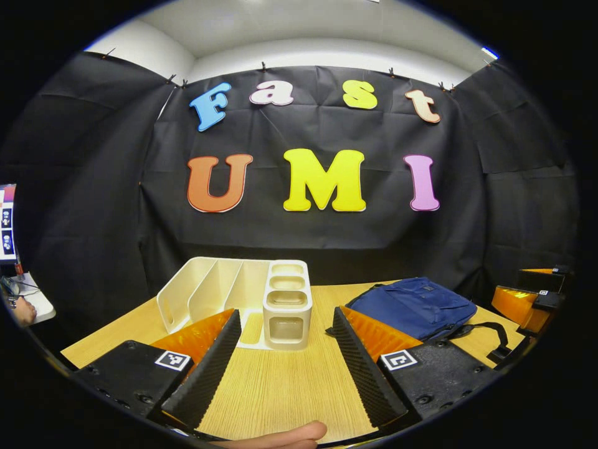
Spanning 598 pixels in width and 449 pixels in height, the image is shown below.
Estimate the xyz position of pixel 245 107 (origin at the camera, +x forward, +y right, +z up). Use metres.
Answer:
(0.793, -0.260, 0.660)

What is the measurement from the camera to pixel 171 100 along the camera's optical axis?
2.536 ft

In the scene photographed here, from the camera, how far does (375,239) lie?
2.576 ft

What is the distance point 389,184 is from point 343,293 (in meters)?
0.54

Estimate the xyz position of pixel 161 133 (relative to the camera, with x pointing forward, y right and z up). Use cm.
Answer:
(75.3, -72.8, 55.9)

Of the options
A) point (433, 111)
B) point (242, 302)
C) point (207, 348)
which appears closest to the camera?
point (207, 348)

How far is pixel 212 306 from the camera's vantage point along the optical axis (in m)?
0.44

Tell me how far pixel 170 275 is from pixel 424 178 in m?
1.26

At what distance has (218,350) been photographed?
0.08m

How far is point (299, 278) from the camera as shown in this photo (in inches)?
17.63

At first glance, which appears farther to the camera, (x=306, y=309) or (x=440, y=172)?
(x=440, y=172)

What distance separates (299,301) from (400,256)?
61.0 cm

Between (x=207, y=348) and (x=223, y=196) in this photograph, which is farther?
(x=223, y=196)

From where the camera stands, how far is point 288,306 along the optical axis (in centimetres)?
35.4

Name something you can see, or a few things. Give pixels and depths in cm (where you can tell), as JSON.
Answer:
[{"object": "schoolbag", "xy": [415, 307], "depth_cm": 36.9}, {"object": "white bookshelf", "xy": [237, 298]}]

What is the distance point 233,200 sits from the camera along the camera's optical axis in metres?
0.77

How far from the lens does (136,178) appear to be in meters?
0.70

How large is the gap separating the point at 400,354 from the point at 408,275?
869 millimetres
